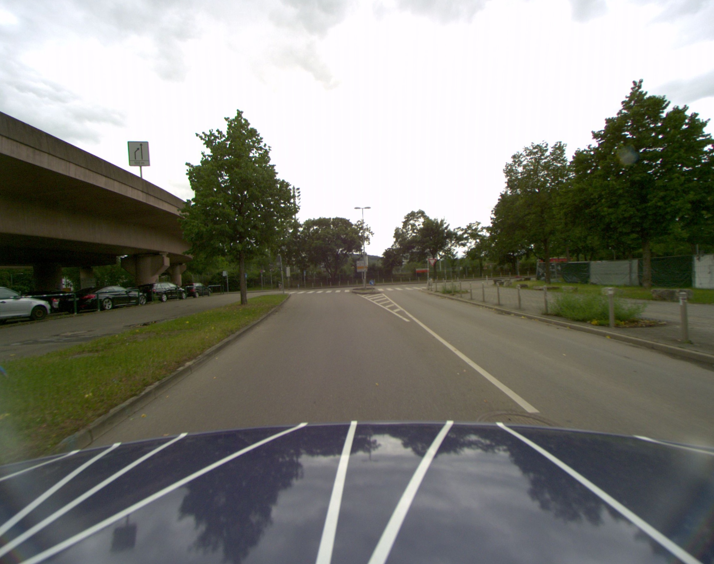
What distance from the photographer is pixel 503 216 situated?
73.9ft

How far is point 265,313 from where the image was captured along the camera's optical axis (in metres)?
12.2

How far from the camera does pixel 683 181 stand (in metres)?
13.1

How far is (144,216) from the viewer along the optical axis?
70.1ft

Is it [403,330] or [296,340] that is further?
[403,330]

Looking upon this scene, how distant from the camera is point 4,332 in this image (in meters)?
9.56

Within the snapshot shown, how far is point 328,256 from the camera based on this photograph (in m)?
51.2

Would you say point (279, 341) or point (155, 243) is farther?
point (155, 243)

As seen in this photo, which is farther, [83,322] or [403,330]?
[83,322]

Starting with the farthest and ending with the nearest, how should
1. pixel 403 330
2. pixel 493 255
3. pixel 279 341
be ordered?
pixel 493 255
pixel 403 330
pixel 279 341

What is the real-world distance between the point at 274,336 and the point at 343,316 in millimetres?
4151

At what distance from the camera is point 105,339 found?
786 cm

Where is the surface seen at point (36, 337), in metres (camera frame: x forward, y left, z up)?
(8.69, 9.91, -1.71)

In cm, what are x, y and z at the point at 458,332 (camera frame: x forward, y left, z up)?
(812, -289, -143)

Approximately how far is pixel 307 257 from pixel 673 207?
51.1m

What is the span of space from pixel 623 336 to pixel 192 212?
600 inches

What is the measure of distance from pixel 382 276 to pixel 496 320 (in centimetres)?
4860

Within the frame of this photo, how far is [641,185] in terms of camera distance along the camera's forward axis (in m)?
13.6

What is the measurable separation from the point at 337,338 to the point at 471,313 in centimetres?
643

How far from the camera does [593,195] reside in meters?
14.0

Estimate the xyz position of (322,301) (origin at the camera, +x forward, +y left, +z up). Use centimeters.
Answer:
(1919, 238, -132)

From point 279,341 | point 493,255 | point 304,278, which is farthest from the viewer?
point 304,278

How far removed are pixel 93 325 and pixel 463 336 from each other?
13.2 metres
